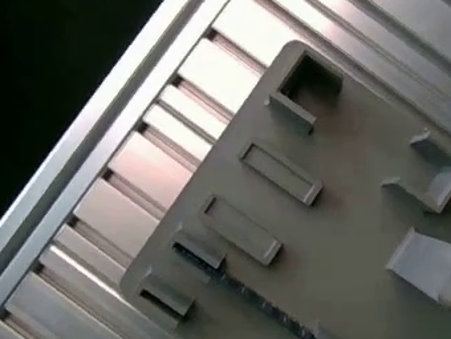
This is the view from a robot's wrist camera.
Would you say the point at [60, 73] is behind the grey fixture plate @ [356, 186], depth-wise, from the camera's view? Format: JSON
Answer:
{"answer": true}
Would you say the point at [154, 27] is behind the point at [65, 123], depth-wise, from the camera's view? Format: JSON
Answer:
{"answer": false}
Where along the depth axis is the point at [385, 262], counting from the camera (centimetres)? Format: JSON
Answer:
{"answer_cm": 34.2}
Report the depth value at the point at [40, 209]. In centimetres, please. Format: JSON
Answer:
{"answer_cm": 37.5}
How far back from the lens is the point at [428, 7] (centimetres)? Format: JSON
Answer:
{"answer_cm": 35.2}
